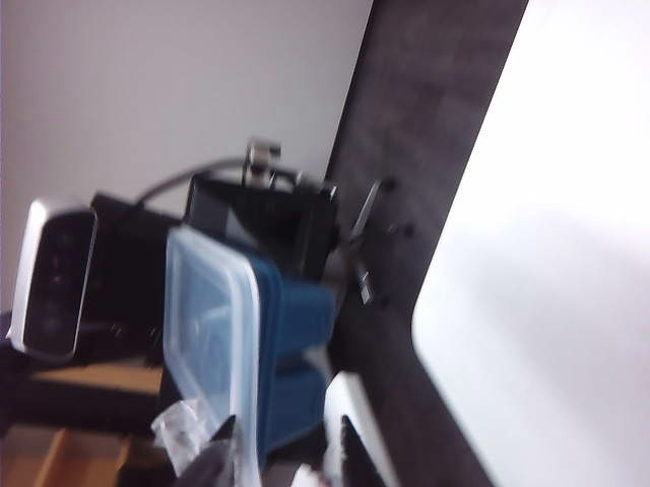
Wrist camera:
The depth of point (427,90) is 2.025 meters.
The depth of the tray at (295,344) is 0.140 meters.
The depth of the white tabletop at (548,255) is 0.364 meters.
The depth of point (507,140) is 0.437 meters.
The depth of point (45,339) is 0.208 meters.
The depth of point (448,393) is 0.461 meters.
